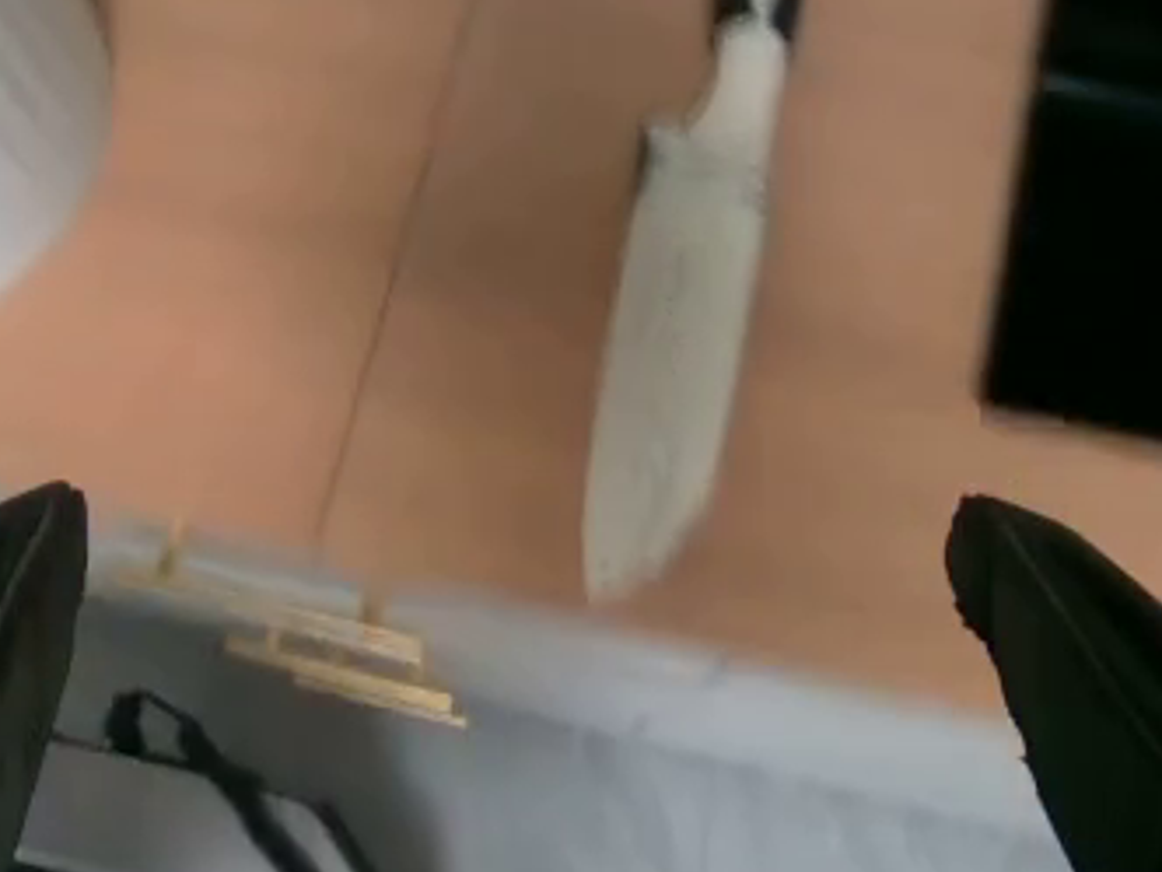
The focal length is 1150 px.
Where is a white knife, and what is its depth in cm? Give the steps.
Location: (701, 190)
Edge pixels: (628, 248), (759, 272)
Apparent span = √((759 - 628)² + (272 - 248)²) = 133 px
True span ≈ 4.2 cm
Distance = focal length · true span / apparent span = 1150 · 4.2 / 133 = 36.3 cm
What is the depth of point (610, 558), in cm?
34.2
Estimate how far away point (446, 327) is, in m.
0.363
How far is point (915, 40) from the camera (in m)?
0.373
